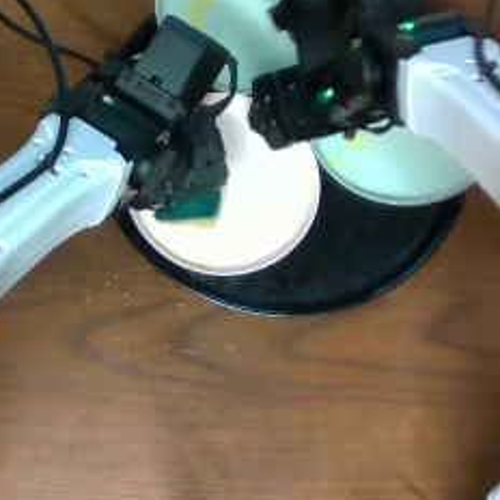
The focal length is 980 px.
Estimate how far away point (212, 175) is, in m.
0.79
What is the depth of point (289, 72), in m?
0.84
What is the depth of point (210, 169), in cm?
79.1
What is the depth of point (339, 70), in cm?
80.0
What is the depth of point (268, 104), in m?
0.85
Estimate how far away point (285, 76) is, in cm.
83.8
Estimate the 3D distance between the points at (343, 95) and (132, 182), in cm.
24.9
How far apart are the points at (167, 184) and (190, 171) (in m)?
0.03
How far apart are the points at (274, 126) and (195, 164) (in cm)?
10.4
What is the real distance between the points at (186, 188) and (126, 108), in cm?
17.1
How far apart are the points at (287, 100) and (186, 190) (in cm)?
12.4
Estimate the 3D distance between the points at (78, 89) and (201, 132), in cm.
18.1
